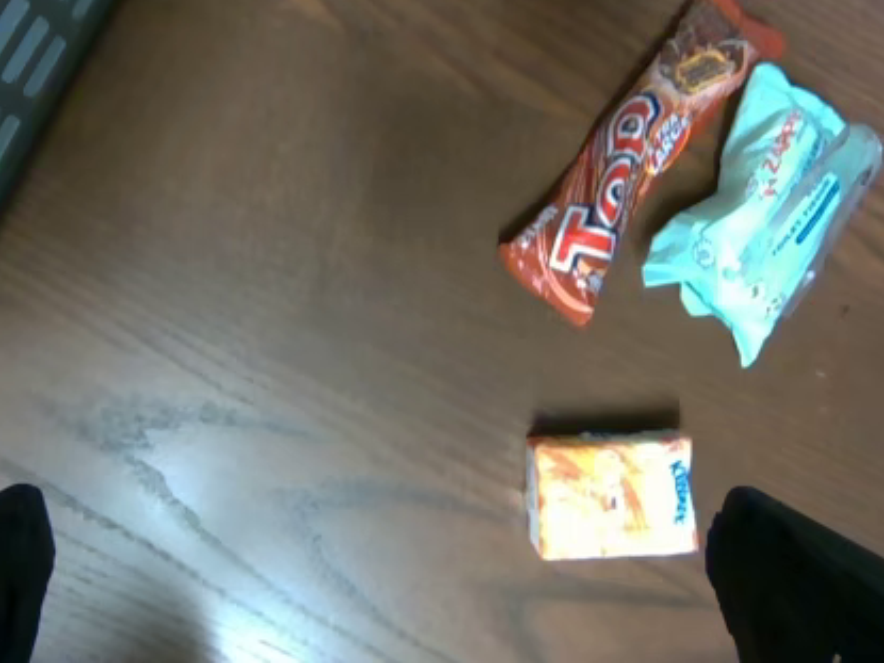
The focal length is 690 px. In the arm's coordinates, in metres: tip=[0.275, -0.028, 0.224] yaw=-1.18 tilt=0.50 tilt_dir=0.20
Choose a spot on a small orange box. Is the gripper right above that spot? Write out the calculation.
Small orange box: pixel (612, 506)
Spot straight below the gripper: (326, 369)
Error right in the picture ~ 0.126 m
Error up in the picture ~ -0.058 m
Picture right, in the arm's axes = (cos(yaw), sin(yaw)) = (cos(-1.18), sin(-1.18)) = (0.381, -0.925)
Picture up, in the arm's axes = (-sin(yaw), cos(yaw)) = (0.925, 0.381)
Move = error right * picture right + error up * picture up = 0.126 * (0.381, -0.925) + (-0.058) * (0.925, 0.381) = (-0.006, -0.139) m
Target = tip + move = (0.275, -0.028) + (-0.006, -0.139) = (0.269, -0.167) m
Length of the move = sqrt((-0.006)**2 + (-0.139)**2) = 0.139 m
Lined up (within 0.02 m)? 0.139 >= 0.02, so no
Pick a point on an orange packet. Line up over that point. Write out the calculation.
Orange packet: pixel (559, 254)
Spot straight below the gripper: (326, 369)
Error right in the picture ~ 0.104 m
Error up in the picture ~ 0.053 m
Picture right, in the arm's axes = (cos(yaw), sin(yaw)) = (cos(-1.18), sin(-1.18)) = (0.381, -0.925)
Picture up, in the arm's axes = (-sin(yaw), cos(yaw)) = (0.925, 0.381)
Move = error right * picture right + error up * picture up = 0.104 * (0.381, -0.925) + 0.053 * (0.925, 0.381) = (0.089, -0.076) m
Target = tip + move = (0.275, -0.028) + (0.089, -0.076) = (0.364, -0.104) m
Length of the move = sqrt(0.089**2 + (-0.076)**2) = 0.117 m
Lined up before moving (within 0.02 m)? 0.117 >= 0.02, so no
